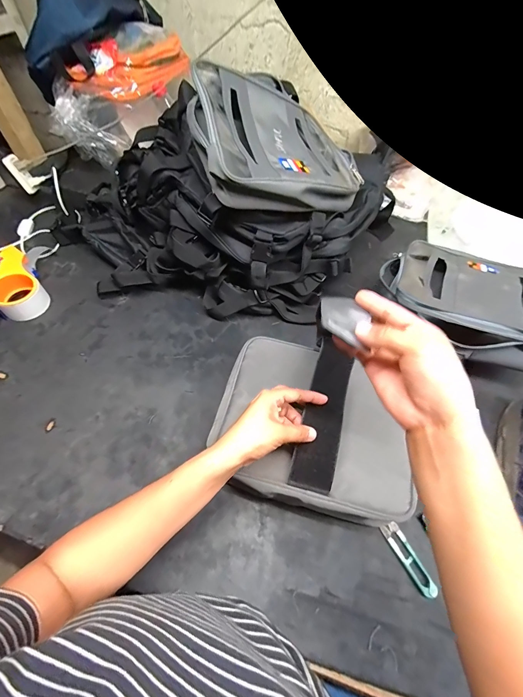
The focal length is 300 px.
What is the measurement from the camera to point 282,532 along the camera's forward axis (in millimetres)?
398

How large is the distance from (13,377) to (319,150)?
676mm

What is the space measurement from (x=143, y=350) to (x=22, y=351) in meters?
0.22

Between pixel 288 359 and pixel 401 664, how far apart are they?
382mm

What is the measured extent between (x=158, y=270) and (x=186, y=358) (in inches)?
7.50

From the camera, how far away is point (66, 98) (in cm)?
72.1

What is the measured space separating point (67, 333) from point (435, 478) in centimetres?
61.9

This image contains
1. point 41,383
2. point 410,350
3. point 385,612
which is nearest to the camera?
point 410,350

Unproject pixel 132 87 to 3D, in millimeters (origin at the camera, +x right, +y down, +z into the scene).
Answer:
(-305, -615, 707)

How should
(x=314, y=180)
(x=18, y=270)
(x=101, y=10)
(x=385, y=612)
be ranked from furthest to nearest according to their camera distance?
(x=101, y=10), (x=18, y=270), (x=314, y=180), (x=385, y=612)

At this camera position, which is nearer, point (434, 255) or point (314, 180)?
point (314, 180)

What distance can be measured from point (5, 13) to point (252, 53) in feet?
2.82

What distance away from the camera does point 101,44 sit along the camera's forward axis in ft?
2.31

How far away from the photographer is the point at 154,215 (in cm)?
68.5

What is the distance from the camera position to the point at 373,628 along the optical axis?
34.9cm

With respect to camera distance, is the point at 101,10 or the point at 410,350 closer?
the point at 410,350

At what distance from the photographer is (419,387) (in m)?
0.22

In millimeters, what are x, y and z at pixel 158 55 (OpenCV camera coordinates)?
(-257, -731, 748)

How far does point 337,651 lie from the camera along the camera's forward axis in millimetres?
340

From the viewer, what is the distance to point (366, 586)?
37.0cm

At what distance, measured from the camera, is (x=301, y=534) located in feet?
1.31

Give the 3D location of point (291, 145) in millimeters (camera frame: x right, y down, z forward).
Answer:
(49, -332, 491)

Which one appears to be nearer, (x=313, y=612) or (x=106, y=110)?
(x=313, y=612)
